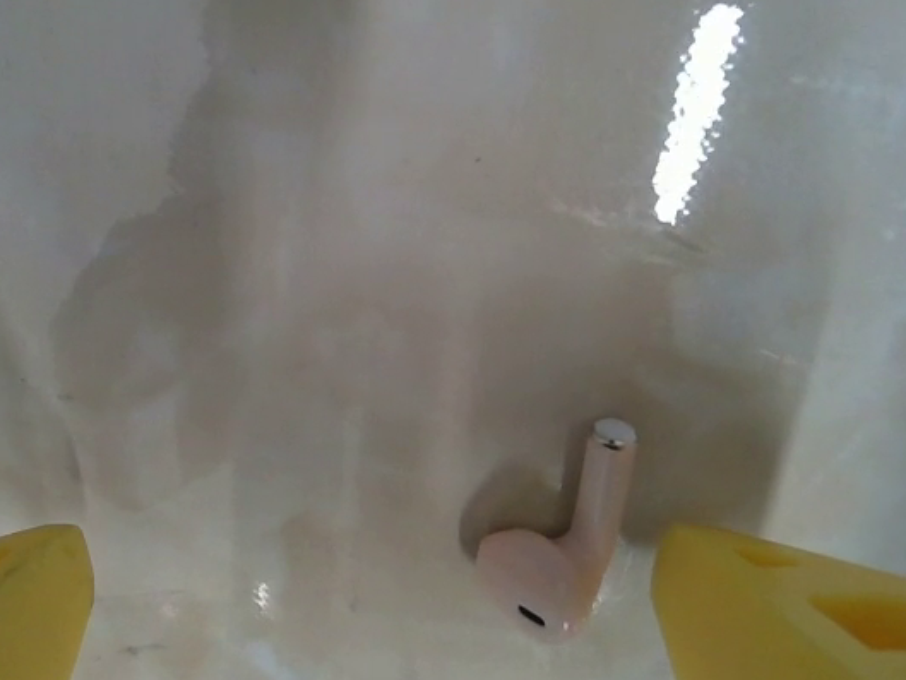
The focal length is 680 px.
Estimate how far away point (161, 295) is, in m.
0.086
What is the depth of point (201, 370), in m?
0.090
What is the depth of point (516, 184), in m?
0.078
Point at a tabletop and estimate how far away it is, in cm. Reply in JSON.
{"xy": [334, 228], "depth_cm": 8.2}
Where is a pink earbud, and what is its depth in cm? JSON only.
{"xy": [560, 550], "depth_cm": 9.6}
